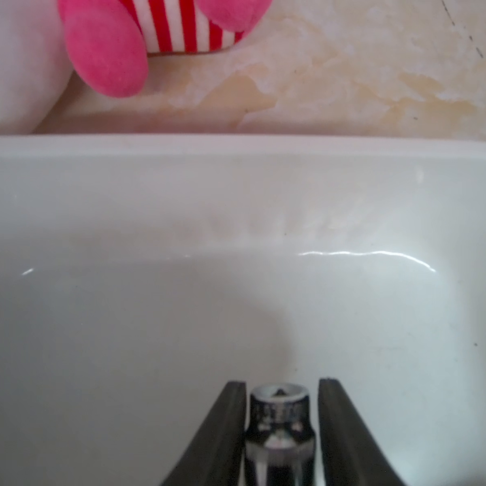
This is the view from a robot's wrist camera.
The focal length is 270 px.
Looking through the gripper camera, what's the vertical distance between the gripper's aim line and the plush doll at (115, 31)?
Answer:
4.2 inches up.
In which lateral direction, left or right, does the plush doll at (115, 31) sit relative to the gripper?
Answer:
Left.
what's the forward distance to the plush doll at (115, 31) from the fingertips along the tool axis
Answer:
About 2.6 inches.
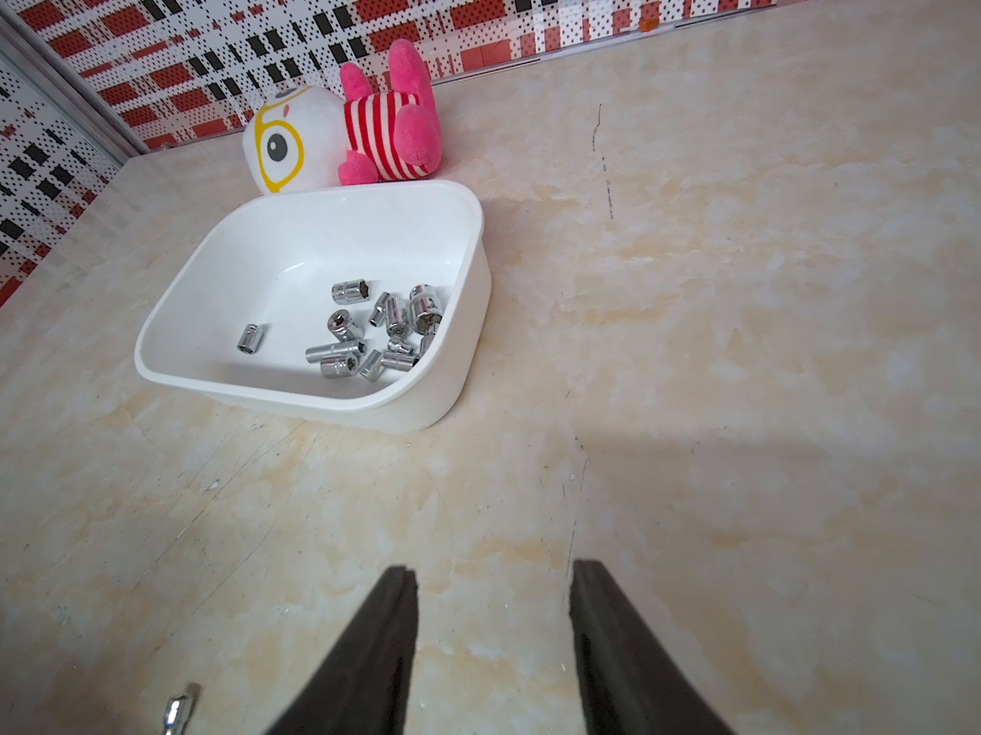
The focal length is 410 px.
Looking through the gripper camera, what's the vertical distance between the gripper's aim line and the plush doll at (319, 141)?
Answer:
3.5 inches up.
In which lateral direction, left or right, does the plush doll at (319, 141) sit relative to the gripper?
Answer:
Left.
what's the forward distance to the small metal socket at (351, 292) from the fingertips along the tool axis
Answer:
About 10.3 inches.
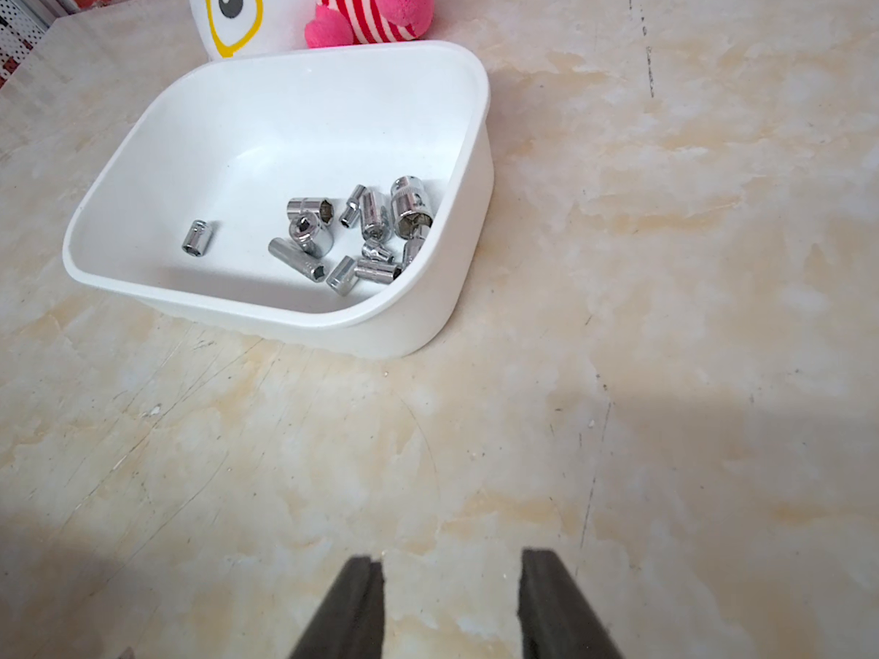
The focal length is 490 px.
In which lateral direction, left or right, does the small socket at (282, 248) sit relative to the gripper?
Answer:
Left.
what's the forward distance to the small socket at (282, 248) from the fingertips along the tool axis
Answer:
About 9.2 inches.
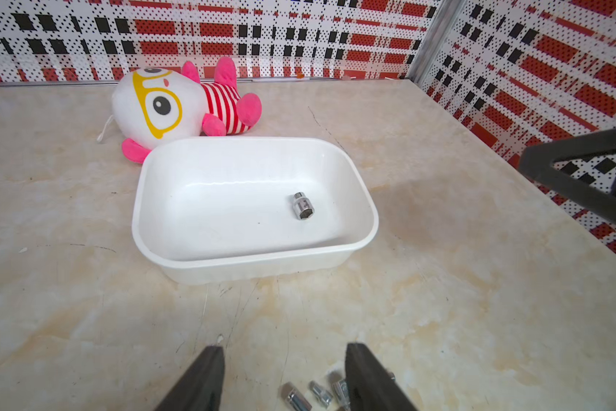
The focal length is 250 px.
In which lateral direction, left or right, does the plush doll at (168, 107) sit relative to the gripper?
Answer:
Left.
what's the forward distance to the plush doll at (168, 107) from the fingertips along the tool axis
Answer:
About 11.1 inches.
